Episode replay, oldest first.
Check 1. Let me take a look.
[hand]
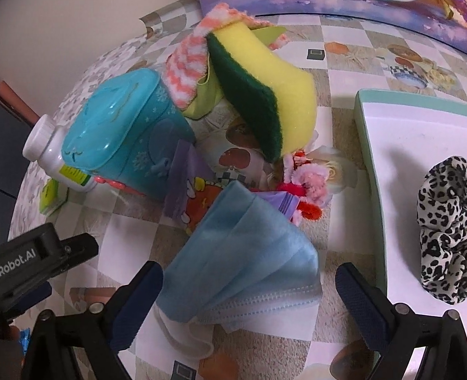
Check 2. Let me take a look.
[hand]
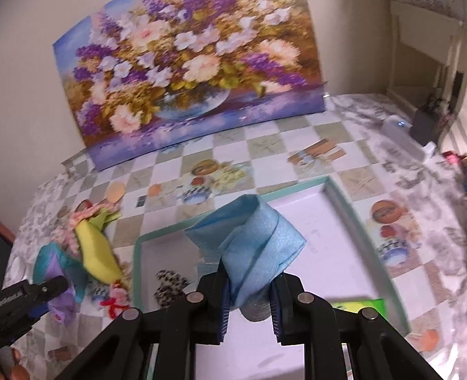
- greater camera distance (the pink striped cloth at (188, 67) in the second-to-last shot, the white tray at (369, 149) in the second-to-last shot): pink striped cloth
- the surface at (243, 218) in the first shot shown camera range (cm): 9
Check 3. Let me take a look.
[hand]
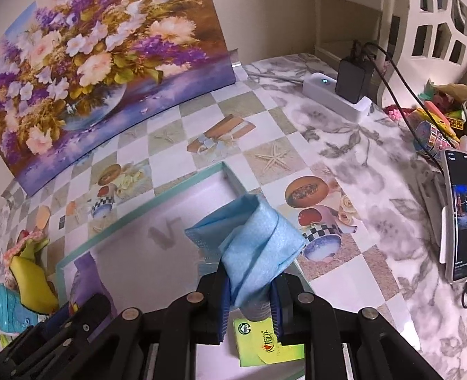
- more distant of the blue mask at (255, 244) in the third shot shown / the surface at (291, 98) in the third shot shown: surface at (291, 98) in the third shot shown
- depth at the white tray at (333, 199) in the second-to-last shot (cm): 27
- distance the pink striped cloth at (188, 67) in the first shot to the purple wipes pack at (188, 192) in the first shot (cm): 10
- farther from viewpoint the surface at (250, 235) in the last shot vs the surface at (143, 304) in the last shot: surface at (143, 304) in the last shot
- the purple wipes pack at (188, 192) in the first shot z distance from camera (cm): 13
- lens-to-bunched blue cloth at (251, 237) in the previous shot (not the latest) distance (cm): 10
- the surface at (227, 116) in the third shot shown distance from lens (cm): 33
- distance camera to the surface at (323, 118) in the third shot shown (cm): 30
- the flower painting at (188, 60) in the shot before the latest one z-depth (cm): 37
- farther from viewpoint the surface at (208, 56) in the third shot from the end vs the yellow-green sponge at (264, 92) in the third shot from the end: surface at (208, 56) in the third shot from the end
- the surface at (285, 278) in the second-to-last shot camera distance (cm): 9
